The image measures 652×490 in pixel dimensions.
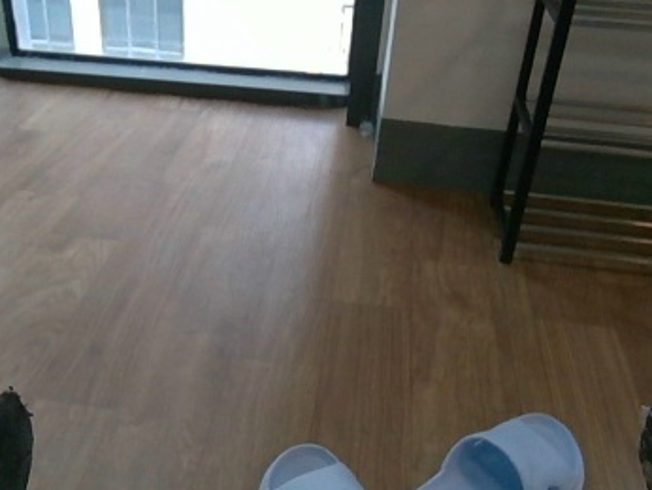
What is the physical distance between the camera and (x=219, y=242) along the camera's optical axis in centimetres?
111.3

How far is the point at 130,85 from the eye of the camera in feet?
5.461

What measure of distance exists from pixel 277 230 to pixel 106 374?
1.286ft

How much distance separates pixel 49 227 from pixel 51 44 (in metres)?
0.907

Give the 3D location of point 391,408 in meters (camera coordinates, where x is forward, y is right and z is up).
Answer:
(0.834, 0.070, -0.180)

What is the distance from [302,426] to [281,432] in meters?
0.023

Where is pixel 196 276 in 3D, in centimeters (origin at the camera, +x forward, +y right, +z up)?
(103.4, -18.0, -4.3)

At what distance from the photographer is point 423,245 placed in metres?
1.139

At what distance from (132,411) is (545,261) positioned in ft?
2.100

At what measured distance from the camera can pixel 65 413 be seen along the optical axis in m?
0.786

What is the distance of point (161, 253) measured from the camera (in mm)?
1077

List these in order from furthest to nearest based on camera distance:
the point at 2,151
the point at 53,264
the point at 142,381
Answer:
the point at 2,151 → the point at 53,264 → the point at 142,381

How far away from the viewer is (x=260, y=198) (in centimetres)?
124.0

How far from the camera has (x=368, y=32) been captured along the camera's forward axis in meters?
1.492

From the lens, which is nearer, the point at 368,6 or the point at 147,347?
the point at 147,347

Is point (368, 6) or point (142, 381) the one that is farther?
point (368, 6)

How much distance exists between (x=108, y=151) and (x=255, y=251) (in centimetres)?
44.0

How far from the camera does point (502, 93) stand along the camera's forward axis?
122.7 centimetres

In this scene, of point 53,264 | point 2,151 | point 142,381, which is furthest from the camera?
point 2,151

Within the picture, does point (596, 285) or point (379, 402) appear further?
point (596, 285)

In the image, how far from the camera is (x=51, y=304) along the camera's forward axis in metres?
0.954

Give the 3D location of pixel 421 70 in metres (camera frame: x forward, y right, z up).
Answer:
(1.224, 0.150, 0.278)

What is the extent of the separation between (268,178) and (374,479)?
679 mm
